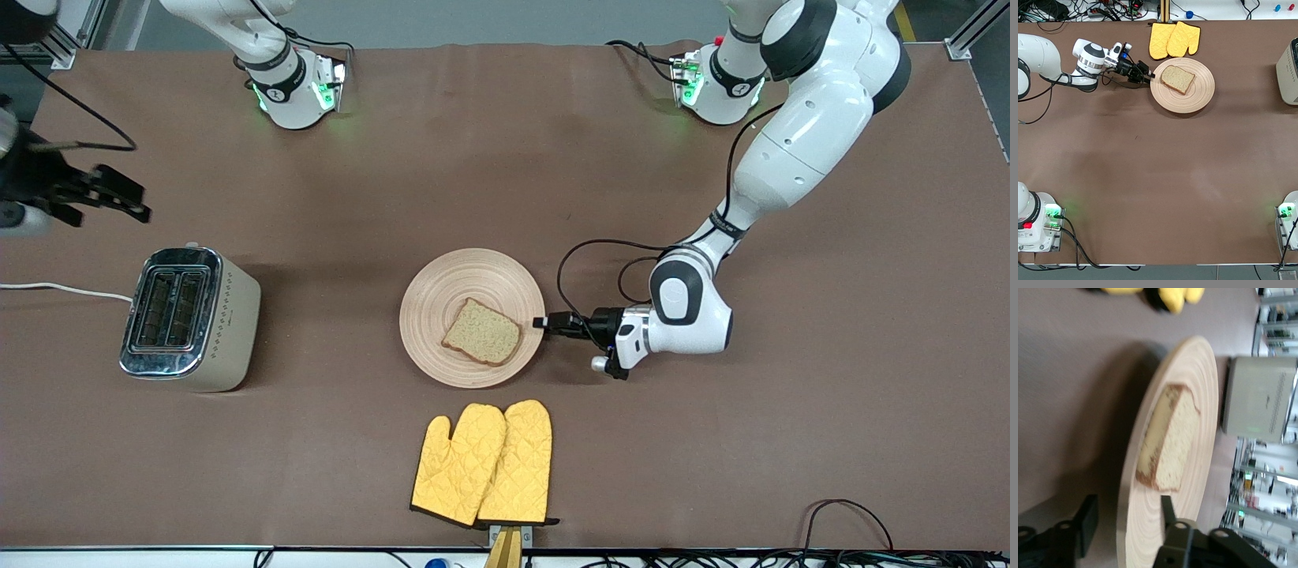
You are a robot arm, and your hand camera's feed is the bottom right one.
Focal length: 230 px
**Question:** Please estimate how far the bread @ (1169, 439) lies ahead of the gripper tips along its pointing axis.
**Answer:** 4.4 centimetres

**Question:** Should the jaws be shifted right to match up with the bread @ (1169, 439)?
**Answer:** Yes

